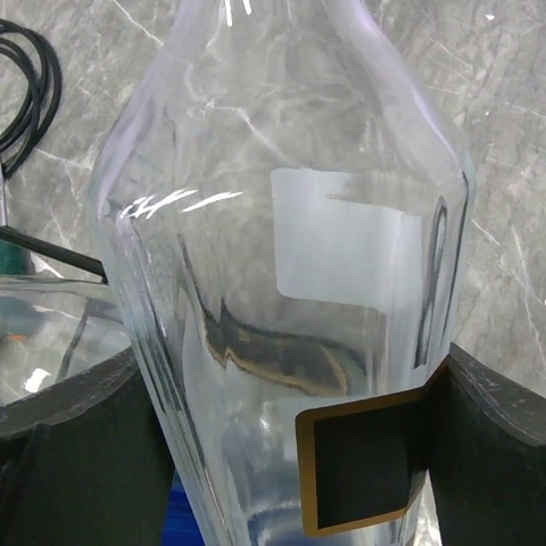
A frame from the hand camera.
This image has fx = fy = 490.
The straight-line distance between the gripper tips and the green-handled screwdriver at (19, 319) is 5.0 inches.
